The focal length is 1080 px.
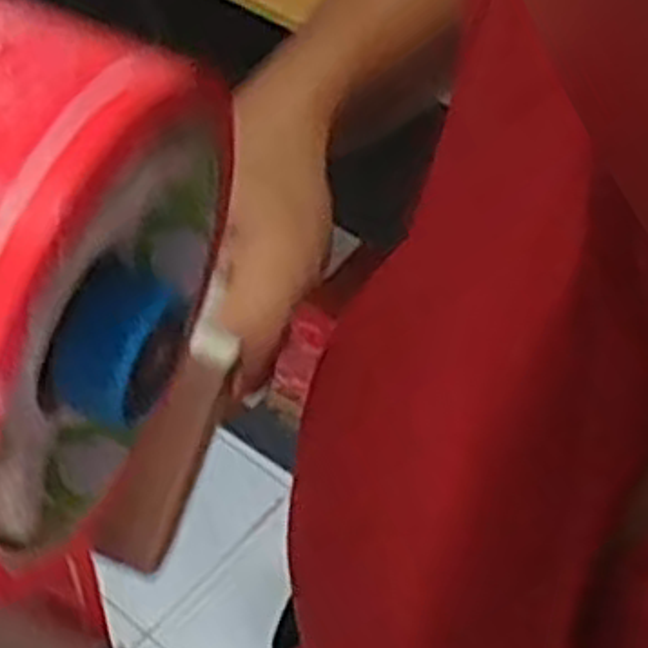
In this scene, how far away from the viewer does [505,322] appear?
252 millimetres

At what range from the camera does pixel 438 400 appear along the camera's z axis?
26.3 centimetres

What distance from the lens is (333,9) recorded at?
39.7 cm

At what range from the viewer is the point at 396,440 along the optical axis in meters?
0.27

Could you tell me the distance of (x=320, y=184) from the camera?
0.34m

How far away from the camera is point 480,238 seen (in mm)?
267
